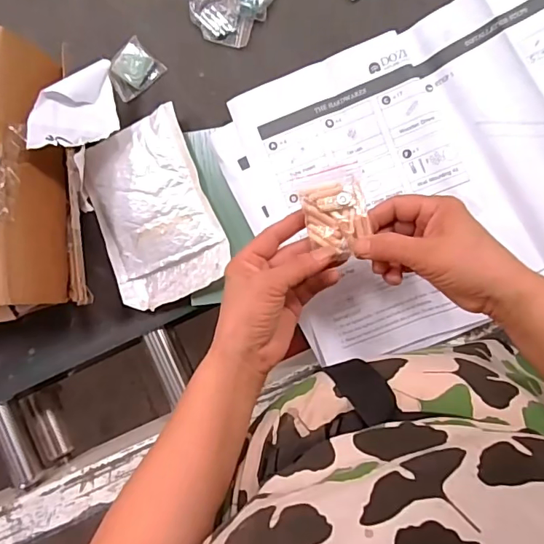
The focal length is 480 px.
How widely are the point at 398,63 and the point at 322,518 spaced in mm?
394

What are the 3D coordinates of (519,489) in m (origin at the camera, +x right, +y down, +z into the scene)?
(0.100, 0.088, 0.201)

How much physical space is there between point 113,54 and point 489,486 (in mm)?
487

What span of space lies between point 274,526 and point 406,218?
0.245 metres

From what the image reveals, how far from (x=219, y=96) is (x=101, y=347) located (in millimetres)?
287

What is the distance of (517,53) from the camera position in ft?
1.452

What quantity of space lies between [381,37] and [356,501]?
40.5cm

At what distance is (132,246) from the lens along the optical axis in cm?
48.4

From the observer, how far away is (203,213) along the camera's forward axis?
46.3cm

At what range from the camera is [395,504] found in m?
0.208

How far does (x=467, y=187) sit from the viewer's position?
445 millimetres

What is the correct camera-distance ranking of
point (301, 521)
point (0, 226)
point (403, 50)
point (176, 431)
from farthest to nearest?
point (403, 50) > point (0, 226) > point (176, 431) > point (301, 521)

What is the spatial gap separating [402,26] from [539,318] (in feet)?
0.994

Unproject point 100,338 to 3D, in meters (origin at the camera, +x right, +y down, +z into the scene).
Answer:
(-0.179, 0.069, 0.503)

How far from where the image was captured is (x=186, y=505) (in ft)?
1.085

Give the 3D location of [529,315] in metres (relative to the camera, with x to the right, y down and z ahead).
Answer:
(0.179, 0.030, 0.338)

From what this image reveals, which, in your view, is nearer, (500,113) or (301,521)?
(301,521)

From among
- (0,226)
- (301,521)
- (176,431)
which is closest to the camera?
(301,521)

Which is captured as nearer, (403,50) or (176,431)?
(176,431)

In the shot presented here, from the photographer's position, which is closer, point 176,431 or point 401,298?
point 176,431

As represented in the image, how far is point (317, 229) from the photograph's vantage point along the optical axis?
38.8 centimetres

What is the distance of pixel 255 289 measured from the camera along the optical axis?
35.9 centimetres

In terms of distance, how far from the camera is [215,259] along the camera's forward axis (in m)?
0.460
